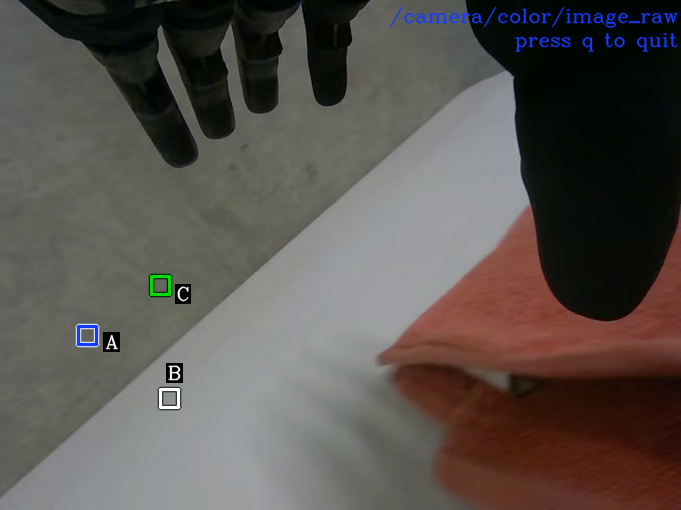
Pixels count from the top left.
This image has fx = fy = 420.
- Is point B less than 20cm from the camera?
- nope
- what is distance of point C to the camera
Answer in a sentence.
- The distance from the camera to point C is 61.0cm.
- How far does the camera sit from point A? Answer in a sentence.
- The distance between the lens and point A is 56.3cm.
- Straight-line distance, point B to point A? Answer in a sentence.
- A string stretched from point B to point A would measure 18.7cm.
